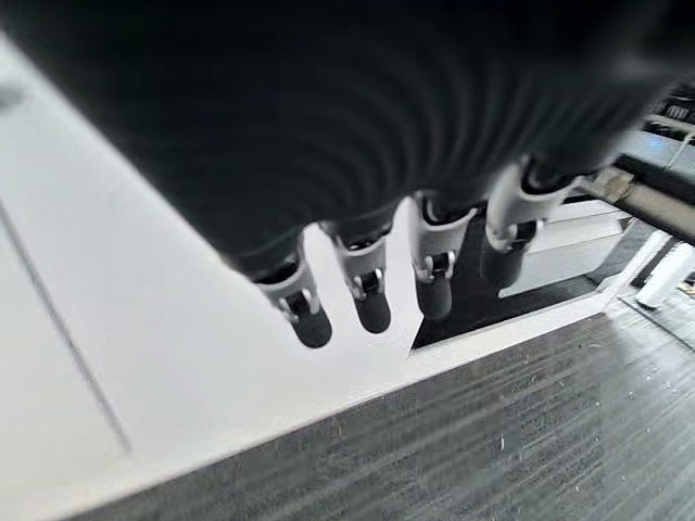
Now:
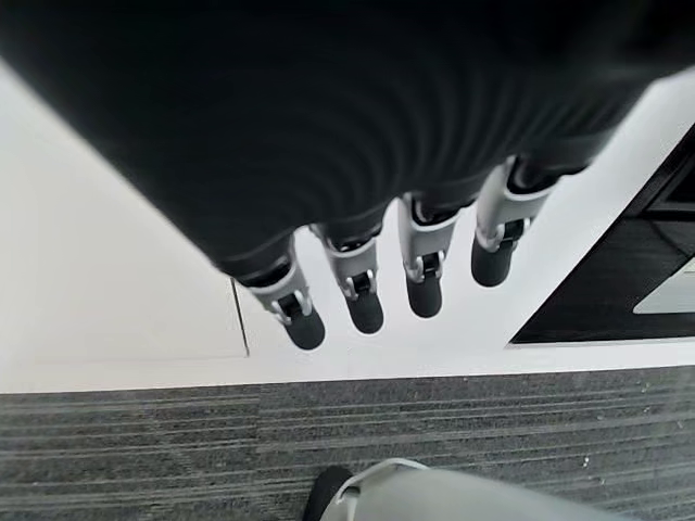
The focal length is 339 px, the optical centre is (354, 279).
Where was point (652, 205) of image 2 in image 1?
hidden
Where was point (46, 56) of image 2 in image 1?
on the gripper
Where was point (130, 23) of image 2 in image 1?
on the gripper
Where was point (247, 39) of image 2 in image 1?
on the gripper
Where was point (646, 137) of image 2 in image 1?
hidden
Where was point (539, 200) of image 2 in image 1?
on the gripper
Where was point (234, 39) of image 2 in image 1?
on the gripper
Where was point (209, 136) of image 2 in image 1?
on the gripper
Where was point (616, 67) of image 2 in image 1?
on the gripper
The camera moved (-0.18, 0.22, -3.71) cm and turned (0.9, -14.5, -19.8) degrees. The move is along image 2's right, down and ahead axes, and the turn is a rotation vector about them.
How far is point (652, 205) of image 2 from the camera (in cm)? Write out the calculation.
Same point in image 1: hidden, so can't triangulate
Estimated depth: about 41.6 cm
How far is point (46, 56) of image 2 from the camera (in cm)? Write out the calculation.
Same point in image 1: it moves with the camera, so can't triangulate
Estimated depth: about 3.6 cm
